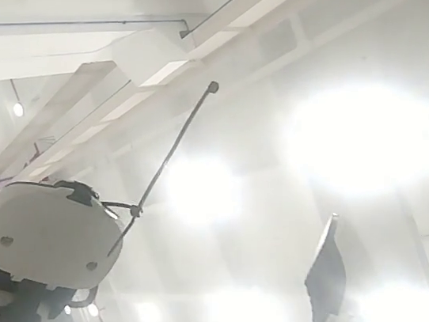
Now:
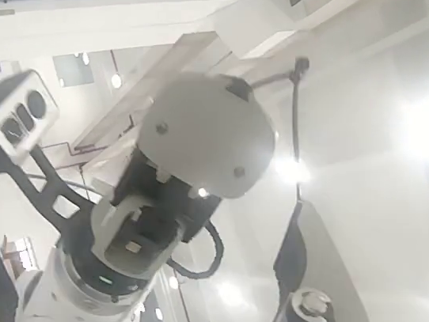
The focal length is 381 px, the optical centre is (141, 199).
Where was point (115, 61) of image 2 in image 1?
[15, 89]
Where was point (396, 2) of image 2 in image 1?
[271, 35]
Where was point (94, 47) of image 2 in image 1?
out of view
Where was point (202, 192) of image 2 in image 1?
moved
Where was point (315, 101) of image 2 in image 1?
[210, 124]
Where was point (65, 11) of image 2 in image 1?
out of view
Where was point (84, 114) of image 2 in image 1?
out of view
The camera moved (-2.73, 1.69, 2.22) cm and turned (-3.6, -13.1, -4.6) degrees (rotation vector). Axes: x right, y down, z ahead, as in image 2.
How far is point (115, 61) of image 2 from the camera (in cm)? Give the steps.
Match in image 1: (15, 89)
Lens distortion: small
With the camera's turn undone = (15, 89) rotated by (3.6, 13.1, 4.6) degrees = (114, 62)
Disparity in x = 114 − 115 = -1 px, too small to triangulate
Estimated depth ≈ 791.5 cm
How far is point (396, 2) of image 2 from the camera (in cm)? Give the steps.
Match in image 1: (271, 35)
Lens distortion: too large to triangulate
Estimated depth ≈ 453.9 cm
